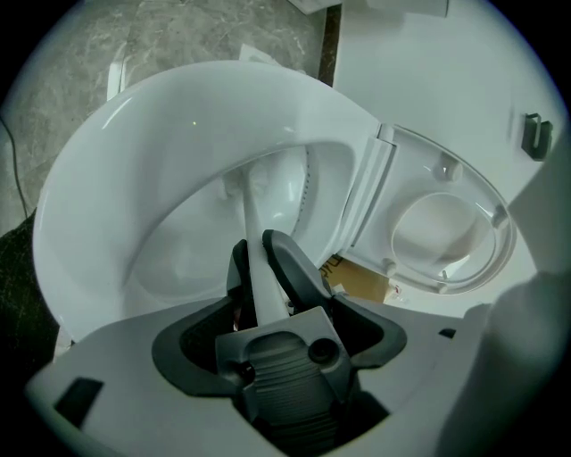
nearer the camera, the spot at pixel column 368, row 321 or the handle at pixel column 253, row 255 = The spot at pixel column 368, row 321
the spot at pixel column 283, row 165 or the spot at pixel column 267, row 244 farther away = The spot at pixel column 283, row 165
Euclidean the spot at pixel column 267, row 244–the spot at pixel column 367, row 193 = 11.2 inches
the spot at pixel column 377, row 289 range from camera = 15.0 inches
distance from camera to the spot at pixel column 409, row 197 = 9.3 inches
